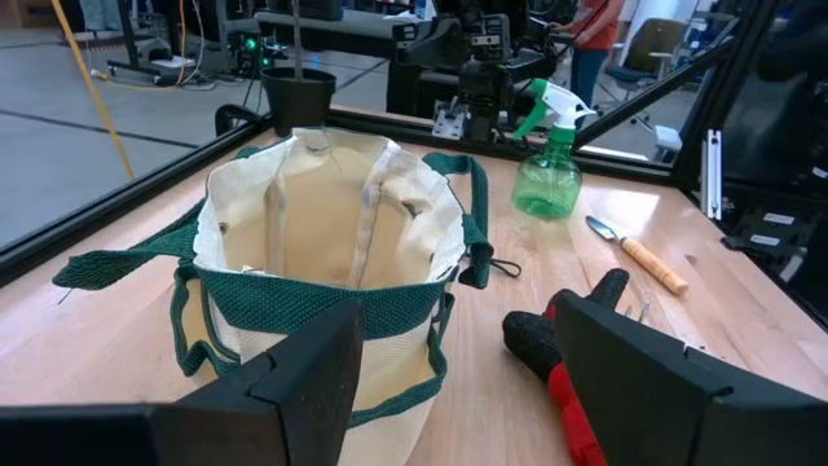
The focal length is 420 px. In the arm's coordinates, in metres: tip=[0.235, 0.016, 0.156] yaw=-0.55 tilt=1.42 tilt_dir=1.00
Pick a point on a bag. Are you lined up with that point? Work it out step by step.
Bag: pixel (329, 221)
Going straight down, the gripper lands: below the image
Error right in the image: about -0.067 m
Error up in the image: about 0.198 m
Image right, in the arm's axes = (cos(yaw), sin(yaw)) = (cos(-0.55), sin(-0.55)) = (0.853, -0.523)
Image up, in the arm's axes = (-sin(yaw), cos(yaw)) = (0.523, 0.853)
Move = error right * image right + error up * image up = -0.067 * (0.853, -0.523) + 0.198 * (0.523, 0.853) = (0.046, 0.204) m
New position = tip + move = (0.235, 0.016) + (0.046, 0.204) = (0.281, 0.220) m
Length of the move = sqrt(0.046^2 + 0.204^2) = 0.209 m
Lined up (within 0.02 m)? 0.209 >= 0.02, so no
